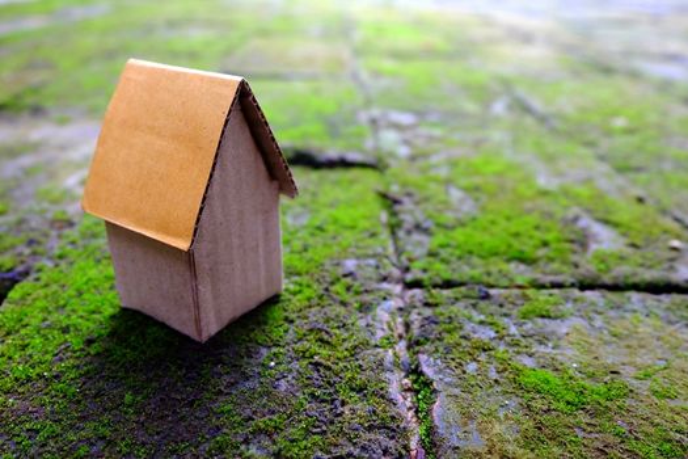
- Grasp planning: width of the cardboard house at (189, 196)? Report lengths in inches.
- 2.4 inches
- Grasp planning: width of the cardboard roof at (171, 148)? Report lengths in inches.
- 1.8 inches
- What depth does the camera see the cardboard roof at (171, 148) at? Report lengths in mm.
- 204 millimetres
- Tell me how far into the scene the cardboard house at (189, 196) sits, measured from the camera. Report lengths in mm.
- 198 millimetres
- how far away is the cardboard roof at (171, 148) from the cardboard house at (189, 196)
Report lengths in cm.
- 1.6 centimetres
